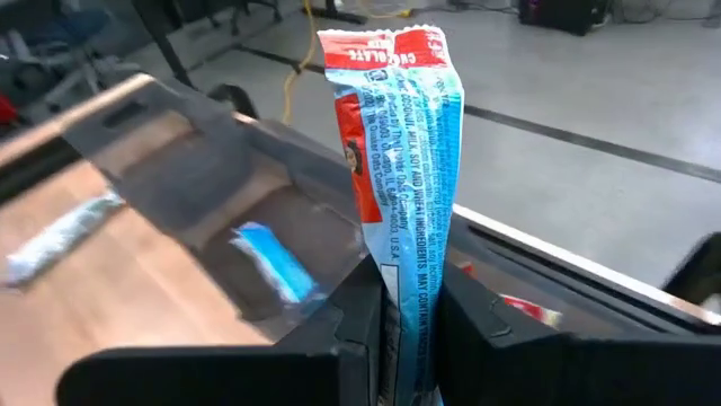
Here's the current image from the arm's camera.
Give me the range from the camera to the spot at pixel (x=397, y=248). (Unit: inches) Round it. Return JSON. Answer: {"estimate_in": 3}
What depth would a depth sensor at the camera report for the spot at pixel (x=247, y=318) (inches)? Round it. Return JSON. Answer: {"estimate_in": 12}
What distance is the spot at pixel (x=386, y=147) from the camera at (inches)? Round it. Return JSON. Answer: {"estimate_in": 3}
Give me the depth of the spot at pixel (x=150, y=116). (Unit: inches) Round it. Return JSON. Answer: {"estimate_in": 23}
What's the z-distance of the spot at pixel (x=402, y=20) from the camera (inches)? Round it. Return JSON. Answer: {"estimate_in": 116}
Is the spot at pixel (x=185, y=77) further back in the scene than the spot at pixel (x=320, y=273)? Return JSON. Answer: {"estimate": true}
